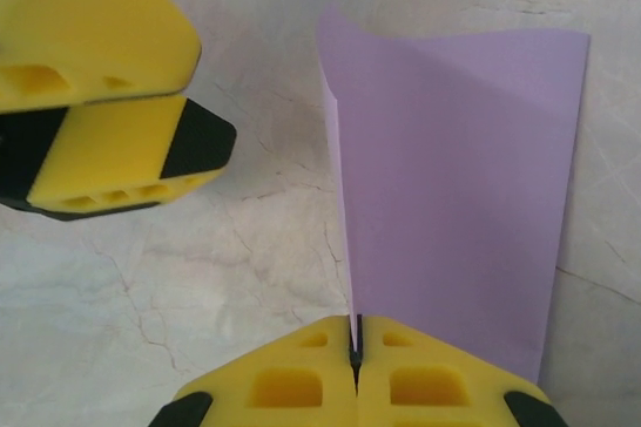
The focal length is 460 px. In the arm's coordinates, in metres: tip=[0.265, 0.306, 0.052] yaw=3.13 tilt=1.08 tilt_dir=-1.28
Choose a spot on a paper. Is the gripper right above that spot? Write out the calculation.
Paper: at (451, 130)
Spot straight below the gripper: (433, 366)
Gap right in the picture ≈ 0.016 m
Gap up in the picture ≈ 0.070 m
Picture right, in the arm's axes = (cos(yaw), sin(yaw)) = (cos(3.13), sin(3.13)) = (-1.000, 0.012)
Picture up, in the arm's axes = (-sin(yaw), cos(yaw)) = (-0.012, -1.000)
Move = gap right × picture right + gap up × picture up = 0.016 × (-1.000, 0.012) + 0.070 × (-0.012, -1.000) = (-0.017, -0.070) m
Goal = tip + move = (0.265, 0.306) + (-0.017, -0.070) = (0.248, 0.236) m
Distance to move = √((-0.017)² + (-0.070)²) = 0.072 m
Lined up (within 0.02 m)? 0.072 ≥ 0.02, so no
